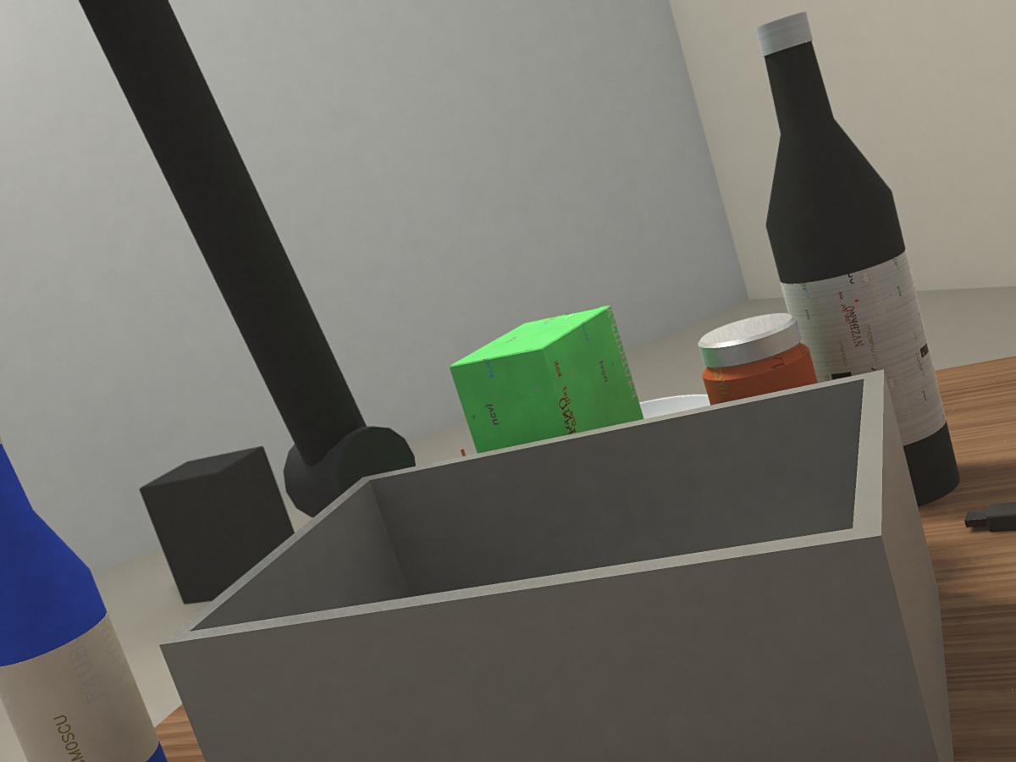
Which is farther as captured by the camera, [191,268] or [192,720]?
[191,268]

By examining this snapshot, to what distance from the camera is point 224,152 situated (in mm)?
702

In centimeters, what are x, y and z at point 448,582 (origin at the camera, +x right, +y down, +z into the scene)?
(-3.5, 11.8, 64.1)

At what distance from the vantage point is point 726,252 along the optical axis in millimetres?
4850

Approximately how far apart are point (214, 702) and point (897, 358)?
427mm

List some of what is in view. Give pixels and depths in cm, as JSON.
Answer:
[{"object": "bottle", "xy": [848, 258], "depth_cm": 63.6}]

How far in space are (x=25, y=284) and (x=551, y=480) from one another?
3.401m

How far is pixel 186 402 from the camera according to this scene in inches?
150.51

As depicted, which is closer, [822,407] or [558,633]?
[558,633]

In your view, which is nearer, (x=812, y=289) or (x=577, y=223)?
(x=812, y=289)

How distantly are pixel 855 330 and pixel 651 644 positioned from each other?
0.321 meters

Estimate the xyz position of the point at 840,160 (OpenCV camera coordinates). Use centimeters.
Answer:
(19.4, -12.9, 63.8)

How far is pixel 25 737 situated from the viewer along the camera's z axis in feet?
1.749

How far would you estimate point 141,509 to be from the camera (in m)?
3.768

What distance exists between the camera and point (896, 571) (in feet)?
1.229

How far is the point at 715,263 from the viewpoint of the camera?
482.5cm

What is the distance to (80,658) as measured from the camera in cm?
53.1

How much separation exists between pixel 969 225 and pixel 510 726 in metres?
3.747
